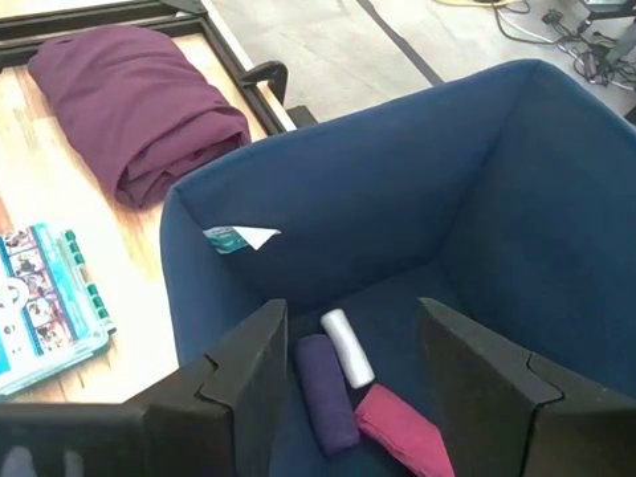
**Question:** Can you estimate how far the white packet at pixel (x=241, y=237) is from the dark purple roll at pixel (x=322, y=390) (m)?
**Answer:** The straight-line distance between the dark purple roll at pixel (x=322, y=390) and the white packet at pixel (x=241, y=237) is 0.186 meters.

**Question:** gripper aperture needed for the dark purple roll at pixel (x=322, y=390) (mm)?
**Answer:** To grasp the dark purple roll at pixel (x=322, y=390), the gripper must open about 41 millimeters.

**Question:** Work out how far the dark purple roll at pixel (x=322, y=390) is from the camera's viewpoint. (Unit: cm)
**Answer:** In camera coordinates, the dark purple roll at pixel (x=322, y=390) has a depth of 40.2 centimeters.

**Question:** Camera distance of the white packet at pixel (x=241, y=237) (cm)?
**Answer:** The camera is separated from the white packet at pixel (x=241, y=237) by 29.6 centimeters.

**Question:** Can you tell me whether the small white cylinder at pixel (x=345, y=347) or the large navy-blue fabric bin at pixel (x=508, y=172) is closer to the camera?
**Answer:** From the camera's viewpoint, the closer of the small white cylinder at pixel (x=345, y=347) and the large navy-blue fabric bin at pixel (x=508, y=172) is the large navy-blue fabric bin.

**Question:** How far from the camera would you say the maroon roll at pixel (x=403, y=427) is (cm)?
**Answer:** The distance from the camera to the maroon roll at pixel (x=403, y=427) is 39.2 centimeters.

